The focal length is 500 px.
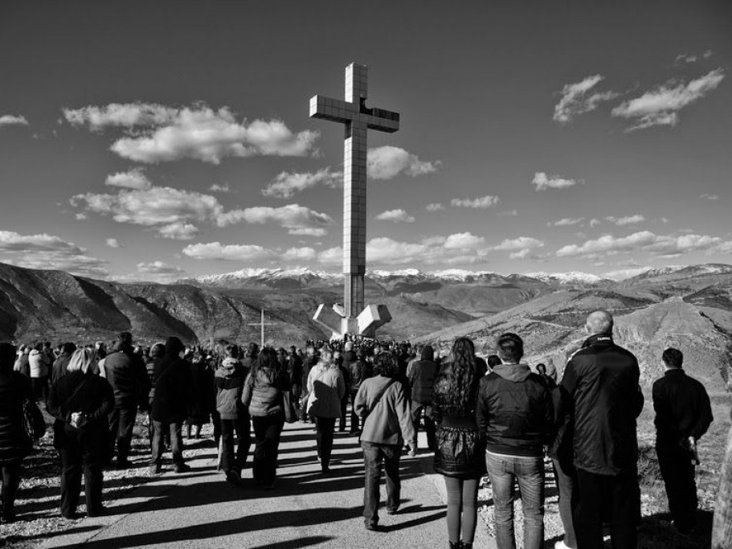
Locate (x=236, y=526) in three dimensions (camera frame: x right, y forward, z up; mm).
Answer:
(-1371, 5295, -2670)

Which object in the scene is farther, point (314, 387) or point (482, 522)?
point (314, 387)

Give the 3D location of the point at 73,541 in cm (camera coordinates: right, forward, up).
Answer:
(-290, 490, -264)

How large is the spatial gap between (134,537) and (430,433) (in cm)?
522

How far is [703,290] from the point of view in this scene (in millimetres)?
31336

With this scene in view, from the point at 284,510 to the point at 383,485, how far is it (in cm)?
162

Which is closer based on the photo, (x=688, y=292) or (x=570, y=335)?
(x=570, y=335)

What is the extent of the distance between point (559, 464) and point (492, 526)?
158cm

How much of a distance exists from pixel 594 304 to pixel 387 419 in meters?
41.4

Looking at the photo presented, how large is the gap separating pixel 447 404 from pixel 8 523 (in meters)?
4.99

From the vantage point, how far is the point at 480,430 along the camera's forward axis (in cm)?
431

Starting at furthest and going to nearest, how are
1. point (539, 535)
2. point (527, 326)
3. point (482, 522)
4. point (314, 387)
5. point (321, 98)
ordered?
point (527, 326) → point (321, 98) → point (314, 387) → point (482, 522) → point (539, 535)

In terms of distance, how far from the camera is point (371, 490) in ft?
17.3

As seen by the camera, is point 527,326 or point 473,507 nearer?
point 473,507

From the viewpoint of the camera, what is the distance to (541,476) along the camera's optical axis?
4.09m

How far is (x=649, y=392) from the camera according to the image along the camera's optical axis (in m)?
15.7

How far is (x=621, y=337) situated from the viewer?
71.3 ft

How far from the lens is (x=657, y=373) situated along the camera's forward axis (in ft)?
58.2

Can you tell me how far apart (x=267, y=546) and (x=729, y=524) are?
3.79m

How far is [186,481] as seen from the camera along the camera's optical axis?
699 centimetres

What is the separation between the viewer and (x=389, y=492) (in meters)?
5.74

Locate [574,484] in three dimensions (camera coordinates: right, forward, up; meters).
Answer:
(1.84, 4.51, -1.85)

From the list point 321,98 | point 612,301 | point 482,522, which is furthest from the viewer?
point 612,301
